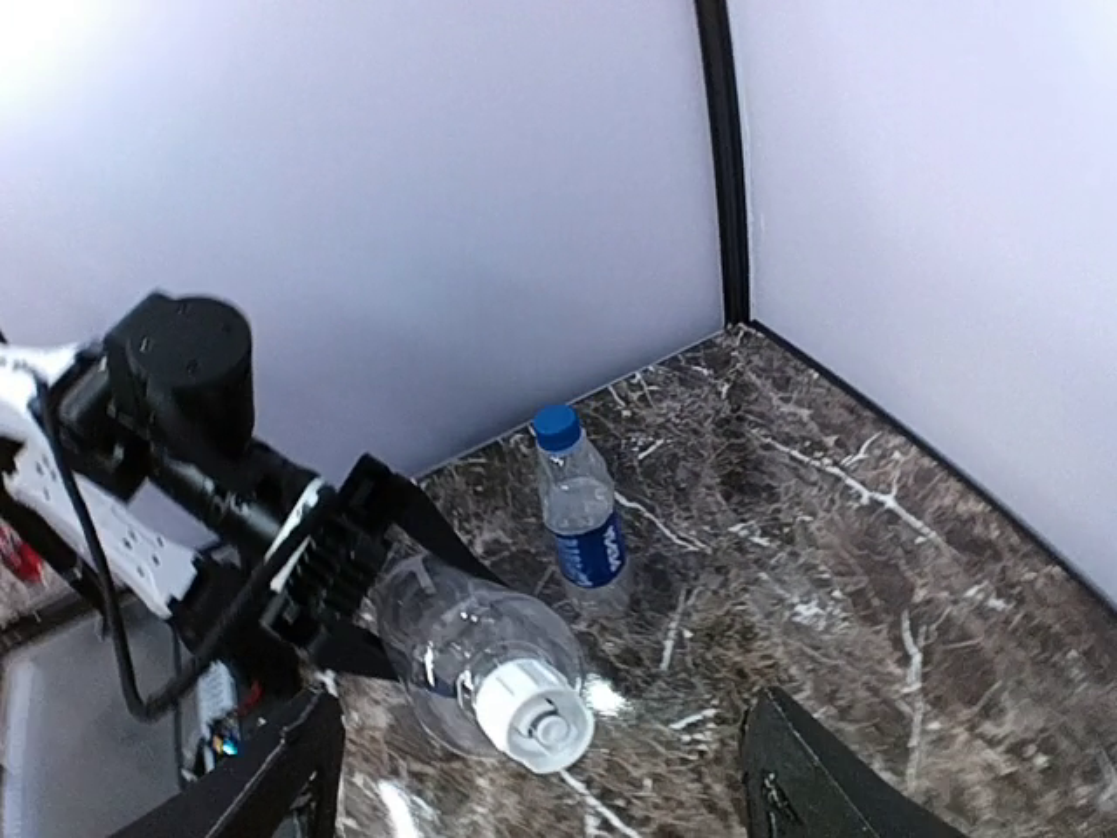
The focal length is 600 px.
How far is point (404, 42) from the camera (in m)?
0.498
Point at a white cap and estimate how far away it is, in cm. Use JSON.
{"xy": [536, 720], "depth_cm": 16.5}
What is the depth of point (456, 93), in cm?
54.9
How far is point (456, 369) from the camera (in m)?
0.724
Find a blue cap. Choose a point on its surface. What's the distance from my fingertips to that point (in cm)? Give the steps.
Where the fingertips would meet: at (543, 723), depth ≈ 9.4 cm
Blue cap: at (555, 426), depth ≈ 39.4 cm
Ahead = object depth − fingertip depth = 39.4 − 9.4 = 30.0 cm
Right of the fingertips ≈ 0.9 cm
Down from the fingertips ≈ -4.7 cm
Total distance = √(ahead² + right² + down²) = √(30.0² + 0.9² + (-4.7)²) = 30.4 cm
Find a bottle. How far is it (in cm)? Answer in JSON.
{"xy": [486, 662], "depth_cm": 19.1}
